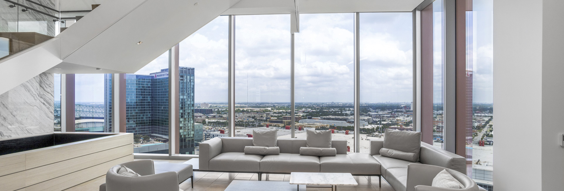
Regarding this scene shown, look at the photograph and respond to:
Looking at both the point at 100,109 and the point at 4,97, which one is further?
the point at 100,109

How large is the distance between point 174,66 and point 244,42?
5.46ft

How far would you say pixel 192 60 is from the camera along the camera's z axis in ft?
18.4

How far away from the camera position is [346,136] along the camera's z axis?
17.6 ft

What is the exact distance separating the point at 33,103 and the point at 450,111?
7.21 metres

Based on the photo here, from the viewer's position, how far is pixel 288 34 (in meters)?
5.45

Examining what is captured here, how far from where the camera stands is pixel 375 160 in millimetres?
4074

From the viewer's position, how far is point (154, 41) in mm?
4098

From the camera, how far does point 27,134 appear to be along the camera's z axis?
443cm

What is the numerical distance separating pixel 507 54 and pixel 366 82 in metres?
2.80

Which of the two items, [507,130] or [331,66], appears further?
[331,66]

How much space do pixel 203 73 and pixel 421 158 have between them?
455cm

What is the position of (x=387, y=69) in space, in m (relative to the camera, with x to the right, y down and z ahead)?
(2.23, -0.55, 5.29)

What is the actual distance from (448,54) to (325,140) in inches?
98.0

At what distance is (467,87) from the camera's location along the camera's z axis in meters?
3.71

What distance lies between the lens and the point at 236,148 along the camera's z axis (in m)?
4.72

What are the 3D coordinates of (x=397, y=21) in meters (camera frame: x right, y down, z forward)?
(2.43, -1.55, 5.30)

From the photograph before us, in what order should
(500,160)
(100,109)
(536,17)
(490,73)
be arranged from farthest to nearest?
1. (100,109)
2. (490,73)
3. (500,160)
4. (536,17)

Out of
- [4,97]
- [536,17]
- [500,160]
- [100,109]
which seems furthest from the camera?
[100,109]

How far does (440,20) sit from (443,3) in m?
0.28

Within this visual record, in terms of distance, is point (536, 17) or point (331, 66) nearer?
point (536, 17)

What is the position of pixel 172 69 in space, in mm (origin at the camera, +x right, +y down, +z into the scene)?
(-2430, -579, 5605)

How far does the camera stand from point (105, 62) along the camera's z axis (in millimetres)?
3896
